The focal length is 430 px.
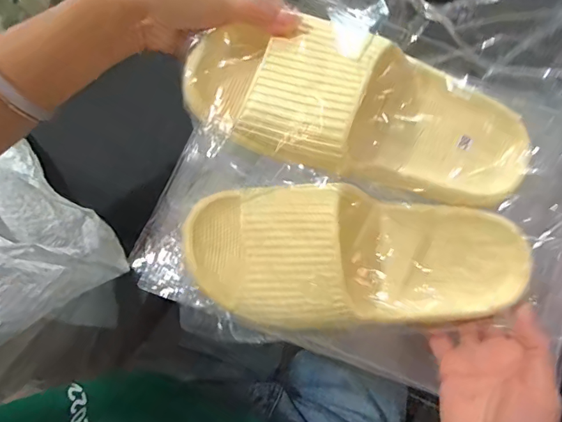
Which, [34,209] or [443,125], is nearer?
[443,125]

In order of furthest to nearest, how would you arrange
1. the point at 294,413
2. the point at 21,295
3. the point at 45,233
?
the point at 294,413 → the point at 45,233 → the point at 21,295

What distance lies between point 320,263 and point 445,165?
0.124m

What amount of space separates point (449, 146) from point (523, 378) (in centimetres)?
16.5

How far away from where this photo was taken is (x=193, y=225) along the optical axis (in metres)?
0.332

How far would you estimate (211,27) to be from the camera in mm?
302

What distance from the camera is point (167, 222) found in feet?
1.361

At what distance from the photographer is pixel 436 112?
316 mm

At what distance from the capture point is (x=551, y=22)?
0.836 ft

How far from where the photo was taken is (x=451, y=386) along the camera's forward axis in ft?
0.955

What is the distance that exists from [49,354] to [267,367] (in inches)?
10.76

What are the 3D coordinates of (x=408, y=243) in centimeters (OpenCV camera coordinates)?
(9.6, 2.5, 31.6)

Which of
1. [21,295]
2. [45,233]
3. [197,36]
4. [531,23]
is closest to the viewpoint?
[531,23]

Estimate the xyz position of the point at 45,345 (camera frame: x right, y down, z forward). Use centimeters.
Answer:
(-25.3, 14.5, 47.7)

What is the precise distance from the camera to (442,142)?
31.6 cm

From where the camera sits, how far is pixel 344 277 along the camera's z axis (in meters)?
0.279

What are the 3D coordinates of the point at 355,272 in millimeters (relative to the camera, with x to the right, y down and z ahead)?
(50, 42, 285)

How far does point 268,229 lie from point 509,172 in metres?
0.184

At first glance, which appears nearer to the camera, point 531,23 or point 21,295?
point 531,23

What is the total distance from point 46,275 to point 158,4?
252mm

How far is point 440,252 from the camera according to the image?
1.037 feet

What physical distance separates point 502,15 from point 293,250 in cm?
20.5
